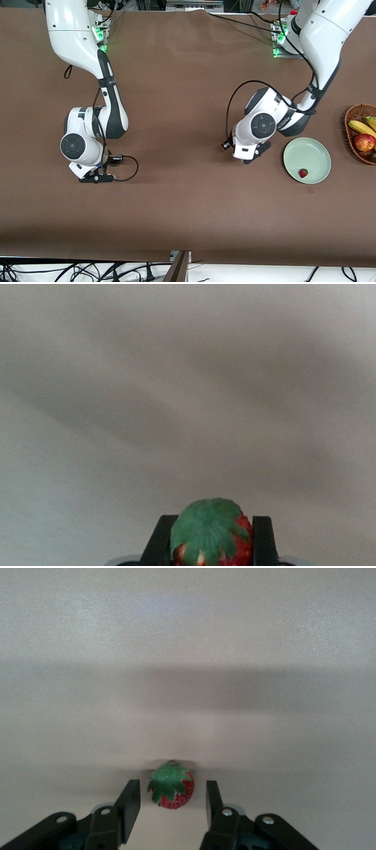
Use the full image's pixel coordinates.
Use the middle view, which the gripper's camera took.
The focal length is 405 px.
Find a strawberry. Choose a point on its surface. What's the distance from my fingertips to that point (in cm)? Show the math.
Where the fingertips would meet: pixel (214, 539), depth ≈ 16.4 cm
Strawberry: pixel (211, 550), depth ≈ 12.8 cm
Ahead = object depth − fingertip depth = 12.8 − 16.4 = -3.6 cm
Right of the fingertips ≈ 0.1 cm
Down from the fingertips ≈ -1.0 cm
Distance = √(ahead² + right² + down²) = √((-3.6)² + 0.1² + (-1.0)²) = 3.7 cm
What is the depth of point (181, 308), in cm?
18.4
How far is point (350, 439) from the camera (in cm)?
20.0
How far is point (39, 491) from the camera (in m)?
0.22
